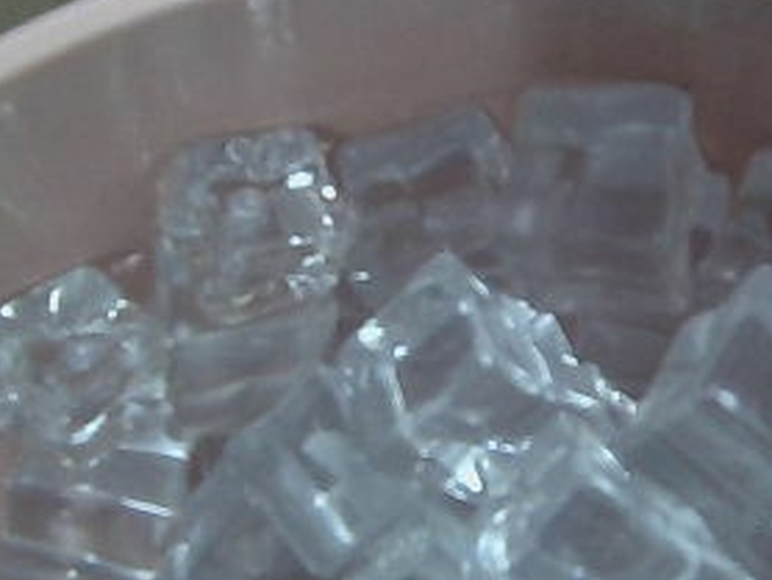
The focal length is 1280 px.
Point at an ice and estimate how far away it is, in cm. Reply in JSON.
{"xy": [65, 362], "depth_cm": 16.5}
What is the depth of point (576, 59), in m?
0.149
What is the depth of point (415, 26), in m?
0.133
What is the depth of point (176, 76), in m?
0.132
